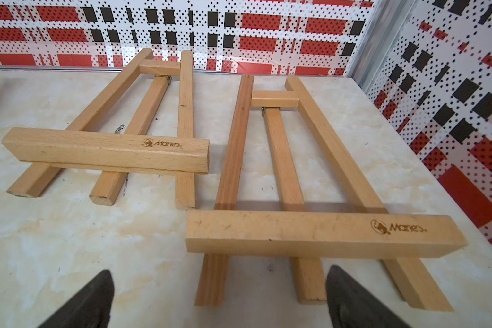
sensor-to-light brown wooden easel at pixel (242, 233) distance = 148 mm
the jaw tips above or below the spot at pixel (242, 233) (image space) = below
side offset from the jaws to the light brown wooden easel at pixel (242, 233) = right by 18 mm
